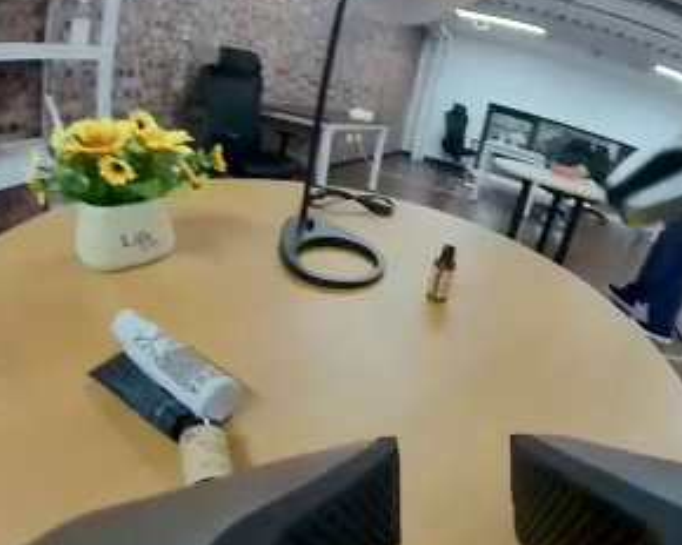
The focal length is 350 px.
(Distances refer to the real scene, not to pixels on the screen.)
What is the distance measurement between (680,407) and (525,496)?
0.400 meters

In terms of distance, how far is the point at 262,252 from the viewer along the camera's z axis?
0.535m

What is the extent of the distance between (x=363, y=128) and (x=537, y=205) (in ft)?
8.598

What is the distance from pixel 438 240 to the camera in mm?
677

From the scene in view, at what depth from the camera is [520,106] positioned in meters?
4.690

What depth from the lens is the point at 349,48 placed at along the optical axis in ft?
12.384

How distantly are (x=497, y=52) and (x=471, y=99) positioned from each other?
88.7 cm

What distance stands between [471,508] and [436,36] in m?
6.543

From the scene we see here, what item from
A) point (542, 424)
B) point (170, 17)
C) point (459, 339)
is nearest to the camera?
point (542, 424)

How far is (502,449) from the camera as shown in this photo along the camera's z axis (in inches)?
10.23

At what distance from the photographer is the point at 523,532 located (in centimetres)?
9.1

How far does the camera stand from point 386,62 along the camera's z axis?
4681mm

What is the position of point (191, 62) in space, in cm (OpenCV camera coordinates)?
(-110.4, -141.3, 227.5)

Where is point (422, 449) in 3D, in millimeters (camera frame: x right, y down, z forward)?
(58, 143, 263)

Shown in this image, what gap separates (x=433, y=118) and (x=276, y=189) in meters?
5.555

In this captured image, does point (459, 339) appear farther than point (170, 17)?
No

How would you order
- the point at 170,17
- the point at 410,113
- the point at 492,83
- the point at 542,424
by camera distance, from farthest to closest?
the point at 410,113, the point at 492,83, the point at 170,17, the point at 542,424

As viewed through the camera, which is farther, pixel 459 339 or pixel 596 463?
pixel 459 339

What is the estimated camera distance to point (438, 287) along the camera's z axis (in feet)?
1.489

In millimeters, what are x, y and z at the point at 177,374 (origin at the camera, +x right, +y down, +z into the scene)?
(-124, 75, 265)

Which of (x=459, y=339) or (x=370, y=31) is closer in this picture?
(x=459, y=339)

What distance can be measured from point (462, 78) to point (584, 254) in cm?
370.0

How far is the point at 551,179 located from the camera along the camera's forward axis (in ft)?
7.047
